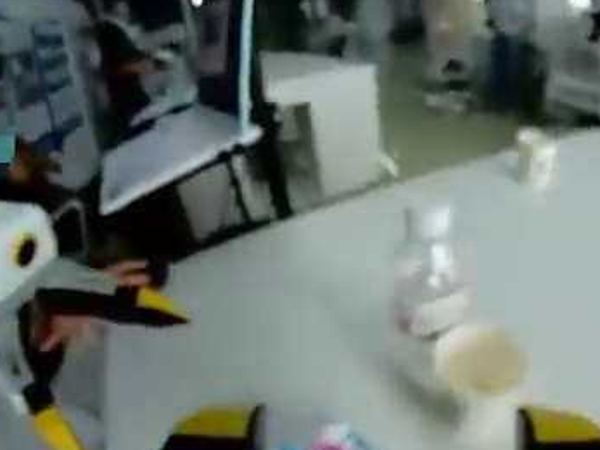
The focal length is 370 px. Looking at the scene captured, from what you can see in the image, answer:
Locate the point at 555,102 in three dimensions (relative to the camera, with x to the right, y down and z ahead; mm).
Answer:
(1891, -992, 2210)

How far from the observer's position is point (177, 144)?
1.947 ft

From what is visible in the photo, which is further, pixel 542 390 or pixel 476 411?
pixel 542 390

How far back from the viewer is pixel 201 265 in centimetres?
54.6

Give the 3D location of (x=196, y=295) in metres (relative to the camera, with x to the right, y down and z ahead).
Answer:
(-0.146, 0.093, 0.488)

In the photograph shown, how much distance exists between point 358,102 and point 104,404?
74.05 inches

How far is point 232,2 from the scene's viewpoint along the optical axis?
1.625ft

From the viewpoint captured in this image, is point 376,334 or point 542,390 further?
point 376,334

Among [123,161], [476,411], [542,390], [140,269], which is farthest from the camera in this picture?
[123,161]

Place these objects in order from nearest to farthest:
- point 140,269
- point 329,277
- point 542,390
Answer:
point 542,390 → point 329,277 → point 140,269

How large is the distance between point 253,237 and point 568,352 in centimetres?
46.2

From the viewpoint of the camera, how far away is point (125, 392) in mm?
367

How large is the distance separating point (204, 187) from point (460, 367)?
1.657 meters

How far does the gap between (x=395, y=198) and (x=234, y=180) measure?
118.2 centimetres

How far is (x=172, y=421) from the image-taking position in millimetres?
324

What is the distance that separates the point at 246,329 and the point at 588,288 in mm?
414

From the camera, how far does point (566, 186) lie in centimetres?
52.7

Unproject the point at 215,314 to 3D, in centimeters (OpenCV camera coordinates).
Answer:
(-11.0, 10.9, 44.8)

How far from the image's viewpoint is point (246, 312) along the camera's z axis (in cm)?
43.9

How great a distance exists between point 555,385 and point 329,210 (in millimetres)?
429

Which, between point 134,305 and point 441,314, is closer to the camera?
point 441,314

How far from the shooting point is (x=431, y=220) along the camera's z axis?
8.86 inches

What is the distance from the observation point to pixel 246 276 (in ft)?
1.644
